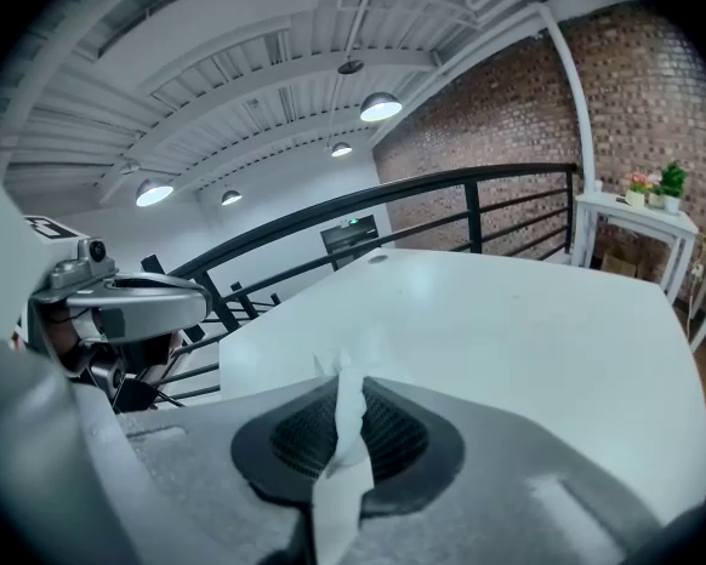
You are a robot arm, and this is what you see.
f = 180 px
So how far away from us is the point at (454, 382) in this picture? 17.0 cm
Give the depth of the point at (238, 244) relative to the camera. 68.8 cm
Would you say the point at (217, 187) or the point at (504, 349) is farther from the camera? the point at (217, 187)
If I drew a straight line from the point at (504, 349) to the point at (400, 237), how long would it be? 72.4 cm
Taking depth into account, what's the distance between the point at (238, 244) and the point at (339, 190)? 531.2 cm
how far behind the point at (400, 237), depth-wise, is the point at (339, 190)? 446.6 cm
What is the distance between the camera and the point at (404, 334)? 26.3 cm
